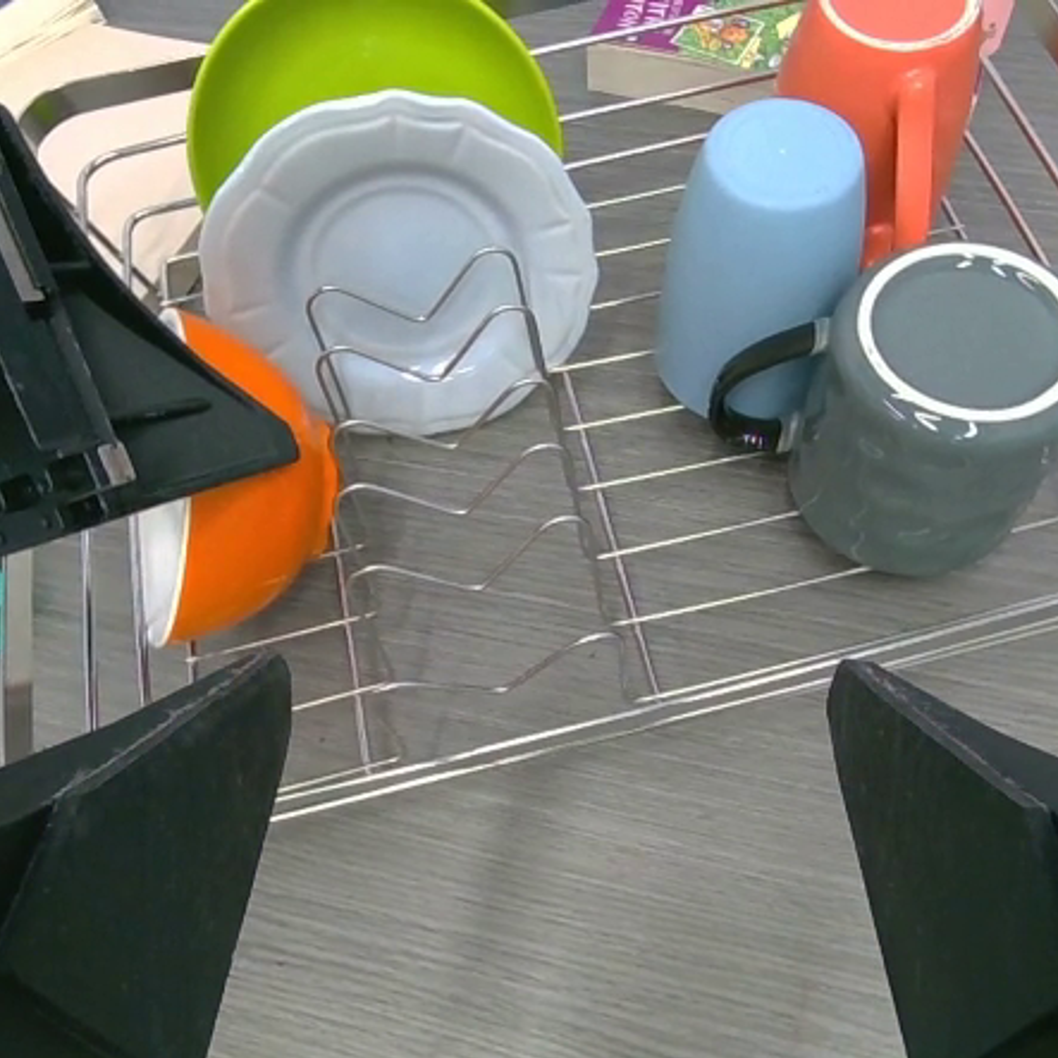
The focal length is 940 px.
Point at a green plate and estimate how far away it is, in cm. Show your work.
Location: (285, 58)
Opposite edges: (188, 109), (531, 58)
Size in the image = sqrt((531 - 188)^2 + (109 - 58)^2) = 347 px
Actual size: about 12.8 cm
Depth = focal length * actual size / size in the image = 940 * 12.8 / 347 = 34.7 cm
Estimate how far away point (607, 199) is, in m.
0.47
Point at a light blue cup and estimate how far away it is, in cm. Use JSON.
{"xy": [767, 237], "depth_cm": 29.5}
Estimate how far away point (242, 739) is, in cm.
12.9
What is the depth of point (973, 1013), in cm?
9.6
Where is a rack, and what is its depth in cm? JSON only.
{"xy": [560, 574], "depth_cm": 39.0}
